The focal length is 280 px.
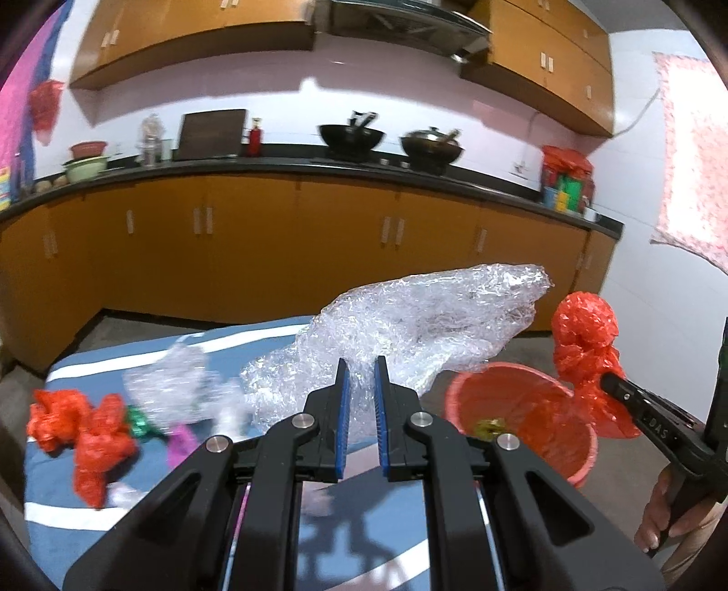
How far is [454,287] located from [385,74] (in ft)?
5.44

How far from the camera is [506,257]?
1201mm

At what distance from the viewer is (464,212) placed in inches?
42.68

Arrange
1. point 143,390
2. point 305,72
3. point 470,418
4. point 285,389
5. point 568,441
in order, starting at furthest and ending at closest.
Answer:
point 305,72 → point 470,418 → point 568,441 → point 143,390 → point 285,389

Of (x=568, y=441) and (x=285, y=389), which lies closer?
(x=285, y=389)

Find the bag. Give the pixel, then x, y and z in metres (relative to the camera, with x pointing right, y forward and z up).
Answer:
(587, 346), at (0.189, 0.178, -0.043)

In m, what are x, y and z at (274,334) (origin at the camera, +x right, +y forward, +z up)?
(-0.149, 0.449, -0.066)

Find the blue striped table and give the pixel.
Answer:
(346, 537)

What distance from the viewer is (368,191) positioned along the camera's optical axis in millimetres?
1007

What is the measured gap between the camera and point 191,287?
1071 mm

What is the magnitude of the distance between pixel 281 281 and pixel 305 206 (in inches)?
12.71

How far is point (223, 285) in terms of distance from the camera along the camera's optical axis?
1092mm

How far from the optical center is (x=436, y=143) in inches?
43.02

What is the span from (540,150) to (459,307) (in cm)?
206.8

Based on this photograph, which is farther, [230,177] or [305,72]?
[305,72]

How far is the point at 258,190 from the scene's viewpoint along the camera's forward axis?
3.107ft

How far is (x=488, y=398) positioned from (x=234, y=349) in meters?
0.46

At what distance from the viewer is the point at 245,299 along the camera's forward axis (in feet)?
3.73

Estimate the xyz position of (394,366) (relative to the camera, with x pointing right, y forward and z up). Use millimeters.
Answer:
(14, 124, -33)

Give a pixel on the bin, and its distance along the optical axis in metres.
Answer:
(523, 409), 0.458 metres
